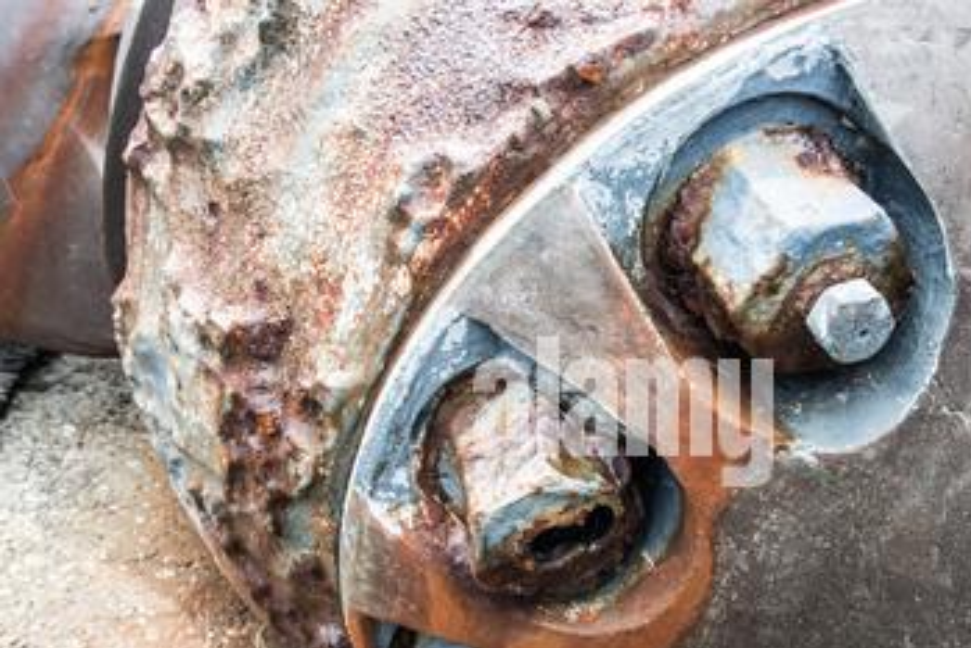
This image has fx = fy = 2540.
Estimate depth: the bolt hole near 571,535. Give it in inches. A rough figure will do.
Answer: 37 inches
Estimate depth: the large hex nut near 777,243. Give it in inches. A rough figure will do.
Answer: 36 inches
Camera-to-point 204,426 range in inches? A rough figure will do.
Answer: 40 inches
